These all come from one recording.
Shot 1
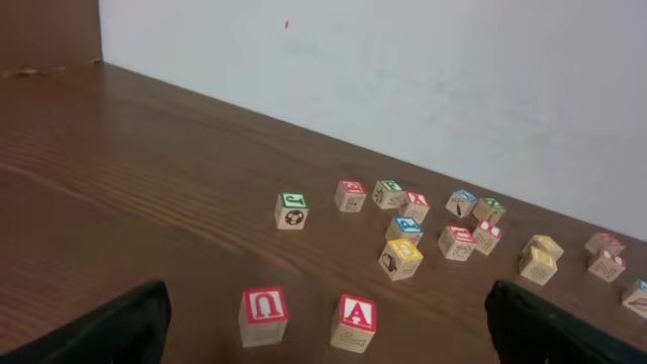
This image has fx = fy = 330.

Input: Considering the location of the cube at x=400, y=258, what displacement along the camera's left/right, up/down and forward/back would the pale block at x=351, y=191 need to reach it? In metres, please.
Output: Right 0.044 metres, then down 0.066 metres, then back 0.084 metres.
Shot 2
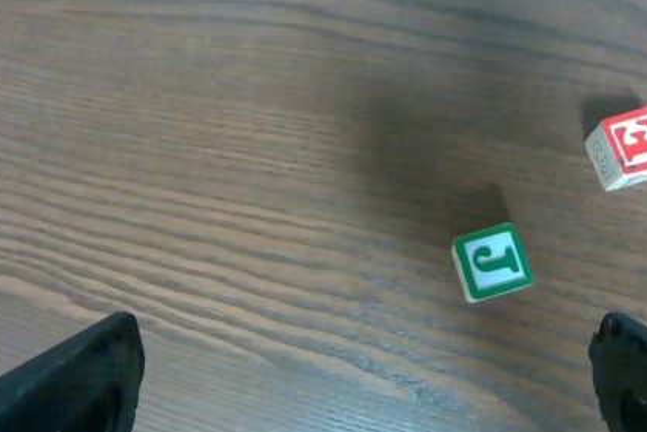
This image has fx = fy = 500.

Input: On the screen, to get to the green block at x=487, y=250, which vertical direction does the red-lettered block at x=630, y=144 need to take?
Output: Down.
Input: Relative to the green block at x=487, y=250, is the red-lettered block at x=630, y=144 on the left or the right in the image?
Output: Right.
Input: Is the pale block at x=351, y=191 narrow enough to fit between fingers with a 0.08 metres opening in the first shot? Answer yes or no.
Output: Yes.
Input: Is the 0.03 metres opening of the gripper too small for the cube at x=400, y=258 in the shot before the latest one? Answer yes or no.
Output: Yes.
